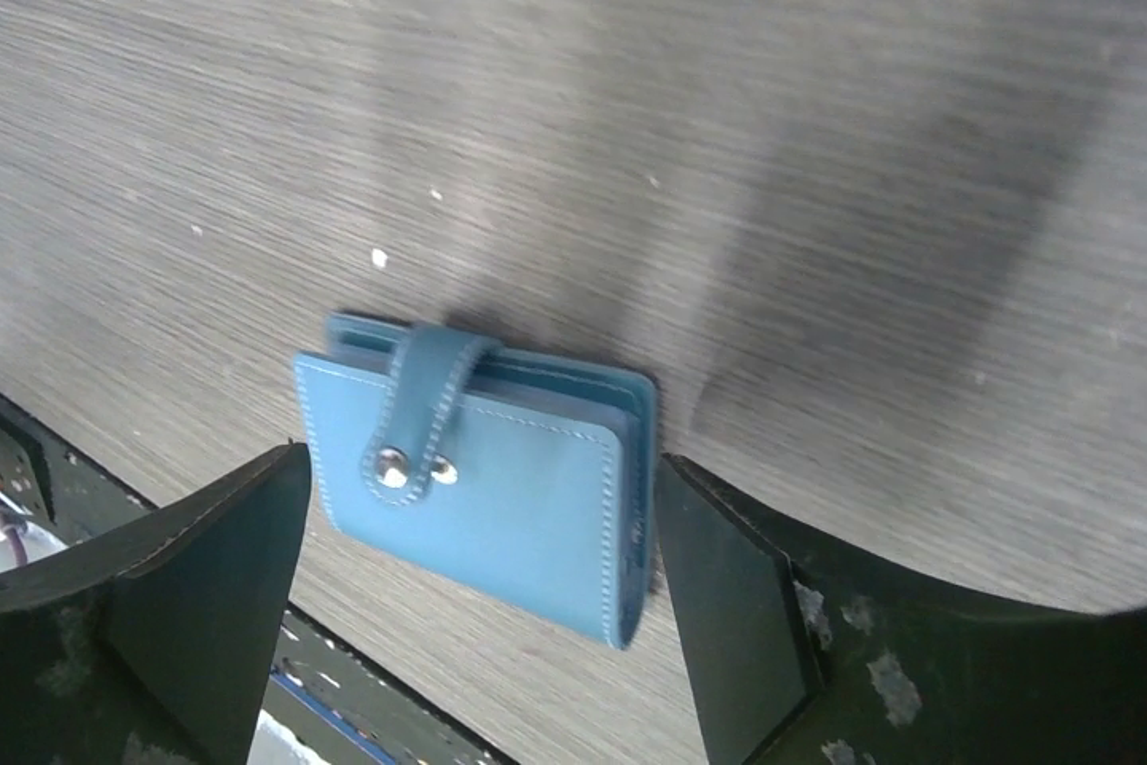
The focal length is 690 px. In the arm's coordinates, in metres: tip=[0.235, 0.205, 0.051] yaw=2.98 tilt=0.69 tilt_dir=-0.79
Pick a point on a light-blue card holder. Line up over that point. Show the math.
Light-blue card holder: pixel (481, 442)
Spot straight below the gripper: (515, 428)
Gap right in the image ≈ -0.009 m
Gap up in the image ≈ -0.008 m
Image right, in the arm's axes = (cos(yaw), sin(yaw)) = (cos(2.98), sin(2.98)) = (-0.987, 0.161)
Image up, in the arm's axes = (-sin(yaw), cos(yaw)) = (-0.161, -0.987)
Move = gap right × image right + gap up × image up = -0.009 × (-0.987, 0.161) + (-0.008) × (-0.161, -0.987) = (0.010, 0.006) m
Goal = tip + move = (0.235, 0.205) + (0.010, 0.006) = (0.245, 0.211) m
Distance to move = √(0.010² + 0.006²) = 0.012 m
Lined up already (within 0.02 m)? 0.012 < 0.02, so yes
